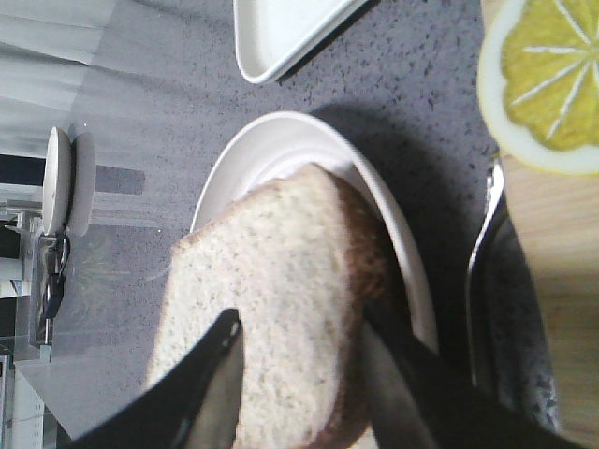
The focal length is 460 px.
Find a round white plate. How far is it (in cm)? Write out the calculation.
Pixel: (57, 175)
Edges: (53, 232), (60, 129)
Apparent span = √((60 - 53)² + (232 - 129)²) = 103 px
Physical span ≈ 20.2 cm
Depth = focal length · physical span / apparent span = 460 · 20.2 / 103 = 90.2 cm
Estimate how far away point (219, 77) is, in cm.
31.7
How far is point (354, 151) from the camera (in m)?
0.15
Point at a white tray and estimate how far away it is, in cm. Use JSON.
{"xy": [277, 32], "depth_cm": 25.6}
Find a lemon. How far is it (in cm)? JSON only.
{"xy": [539, 51], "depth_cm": 11.2}
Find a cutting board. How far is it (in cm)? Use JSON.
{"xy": [554, 208], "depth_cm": 11.0}
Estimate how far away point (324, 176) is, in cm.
15.3
